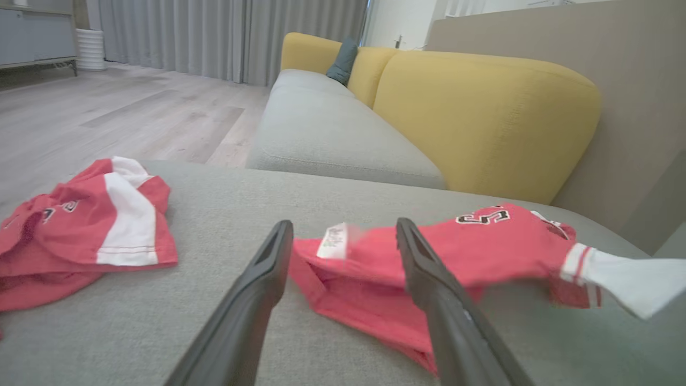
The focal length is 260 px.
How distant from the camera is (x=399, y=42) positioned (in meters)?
2.122

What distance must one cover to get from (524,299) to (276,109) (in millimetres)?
930

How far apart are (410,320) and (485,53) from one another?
1.354 metres

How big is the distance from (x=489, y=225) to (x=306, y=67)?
2.709 m

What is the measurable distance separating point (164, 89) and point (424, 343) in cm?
286.2

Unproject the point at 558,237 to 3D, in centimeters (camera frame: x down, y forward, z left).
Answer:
(3.3, 25.9, -21.8)

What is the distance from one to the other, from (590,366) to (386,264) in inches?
8.81

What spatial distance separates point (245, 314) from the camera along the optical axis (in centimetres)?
6.4

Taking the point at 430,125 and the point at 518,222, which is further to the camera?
the point at 430,125

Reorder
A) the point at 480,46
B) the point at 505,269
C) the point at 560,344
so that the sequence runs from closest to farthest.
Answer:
the point at 505,269, the point at 560,344, the point at 480,46

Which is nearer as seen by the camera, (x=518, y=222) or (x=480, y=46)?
(x=518, y=222)

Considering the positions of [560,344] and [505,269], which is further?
[560,344]

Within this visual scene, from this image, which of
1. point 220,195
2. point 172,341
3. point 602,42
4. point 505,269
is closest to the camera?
point 172,341

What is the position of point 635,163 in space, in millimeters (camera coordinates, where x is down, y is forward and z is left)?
(-101, 610, -724)

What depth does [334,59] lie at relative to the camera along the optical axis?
2512 millimetres

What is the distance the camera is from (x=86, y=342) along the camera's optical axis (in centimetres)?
17.4

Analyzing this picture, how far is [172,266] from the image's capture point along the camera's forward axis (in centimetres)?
24.0

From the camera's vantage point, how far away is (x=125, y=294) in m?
0.208

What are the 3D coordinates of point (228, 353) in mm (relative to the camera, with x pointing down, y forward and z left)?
(32, 55, 25)

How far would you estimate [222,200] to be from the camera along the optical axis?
346 mm

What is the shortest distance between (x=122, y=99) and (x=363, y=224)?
2299mm

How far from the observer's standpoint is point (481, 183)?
28.22 inches

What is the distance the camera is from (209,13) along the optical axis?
9.492ft
